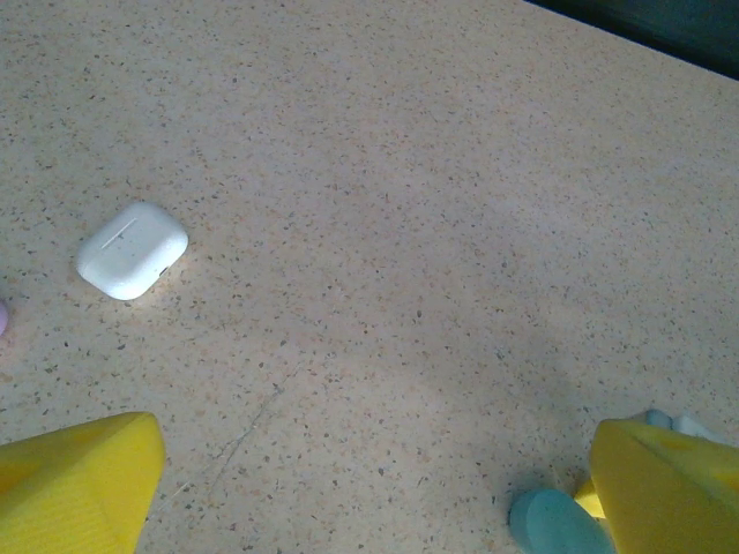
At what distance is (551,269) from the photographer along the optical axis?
0.358m

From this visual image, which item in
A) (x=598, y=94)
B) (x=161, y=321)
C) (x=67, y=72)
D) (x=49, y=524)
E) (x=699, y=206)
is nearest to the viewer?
(x=49, y=524)

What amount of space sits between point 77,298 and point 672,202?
498 millimetres

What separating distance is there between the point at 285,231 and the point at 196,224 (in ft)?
0.192

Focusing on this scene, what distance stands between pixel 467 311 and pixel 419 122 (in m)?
0.171

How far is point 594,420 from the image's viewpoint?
1.026 ft

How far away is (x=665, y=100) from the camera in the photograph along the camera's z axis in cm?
49.5

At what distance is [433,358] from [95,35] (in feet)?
1.147

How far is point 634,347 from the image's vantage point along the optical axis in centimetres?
34.7

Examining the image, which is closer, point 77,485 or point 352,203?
point 77,485

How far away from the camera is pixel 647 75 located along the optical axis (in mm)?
506

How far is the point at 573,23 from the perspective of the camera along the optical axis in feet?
1.676

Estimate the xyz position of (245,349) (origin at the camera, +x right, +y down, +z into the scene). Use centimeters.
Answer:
(-7.6, 4.4, 27.4)

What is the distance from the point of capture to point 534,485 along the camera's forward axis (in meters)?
0.284

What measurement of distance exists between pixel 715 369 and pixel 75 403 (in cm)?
45.3

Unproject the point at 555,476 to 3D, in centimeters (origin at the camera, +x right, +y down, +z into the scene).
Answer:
(12.1, 13.0, 29.0)

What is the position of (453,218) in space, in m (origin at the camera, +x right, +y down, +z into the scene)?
(0.066, -0.045, 0.354)

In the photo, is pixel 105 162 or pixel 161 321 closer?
pixel 161 321

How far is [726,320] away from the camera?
0.384 meters

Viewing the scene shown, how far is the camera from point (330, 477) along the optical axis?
0.841 feet

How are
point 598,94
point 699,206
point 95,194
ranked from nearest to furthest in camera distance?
1. point 95,194
2. point 699,206
3. point 598,94

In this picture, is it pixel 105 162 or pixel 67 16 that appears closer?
pixel 105 162

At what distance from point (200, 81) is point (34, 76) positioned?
0.110 m
